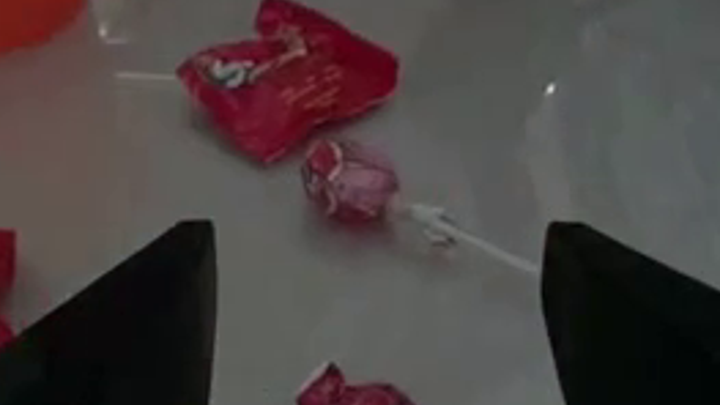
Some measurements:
<question>Can you measure the point at (715, 354) to the point at (176, 168), in m? Round it.</question>
<answer>Best guess: 0.27 meters.</answer>
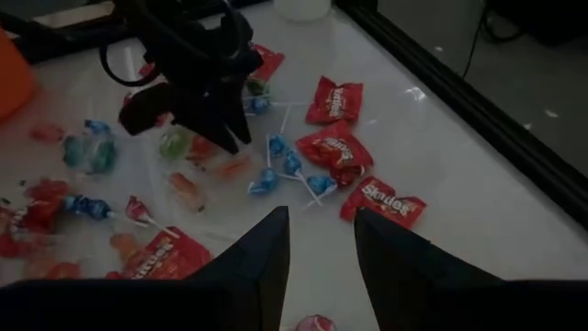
<question>Can you measure the point at (373, 251) to the point at (122, 209), in m? Round it.</question>
<answer>Best guess: 0.35 meters.</answer>
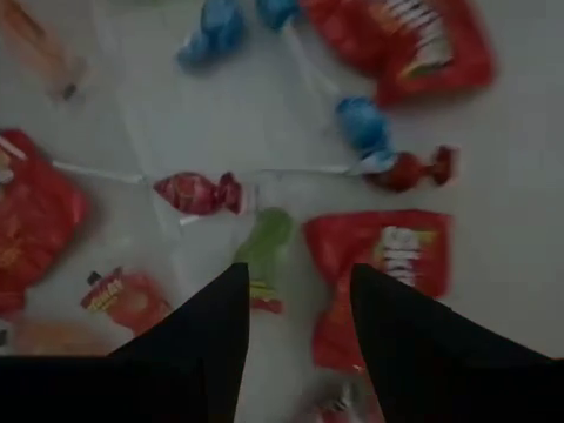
<question>Can you measure the point at (73, 187) to the point at (321, 17), in m? Round it.</question>
<answer>Best guess: 0.14 meters.</answer>
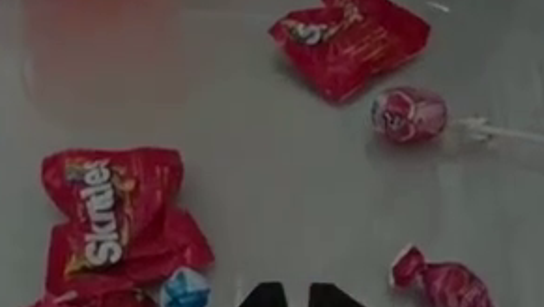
<question>Can you measure the point at (371, 160) to the point at (440, 171), in m? Round it.</question>
<answer>Best guess: 0.03 meters.</answer>
